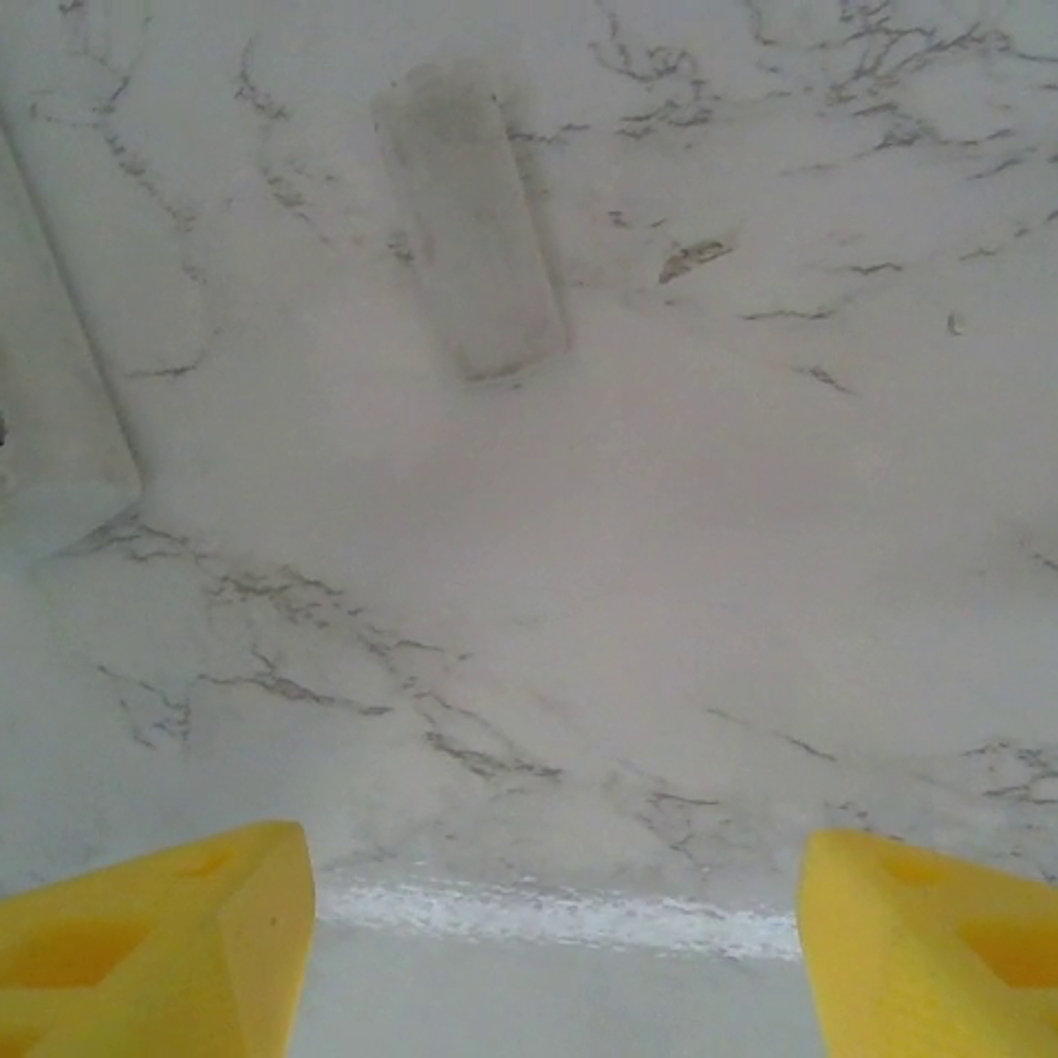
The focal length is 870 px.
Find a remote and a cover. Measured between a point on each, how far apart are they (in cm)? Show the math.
Remote: at (12, 331), depth ≈ 18.2 cm
Cover: at (470, 221), depth ≈ 16.8 cm
Offset in the image plane ≈ 10.0 cm
Depth offset = 18.2 - 16.8 = 1.4 cm
Distance = √(offset in the image plane² + depth offset²) = √(10.0² + 1.4²) = 10.1 cm
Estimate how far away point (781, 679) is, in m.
0.166
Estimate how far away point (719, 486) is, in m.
0.167
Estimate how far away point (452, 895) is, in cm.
18.6
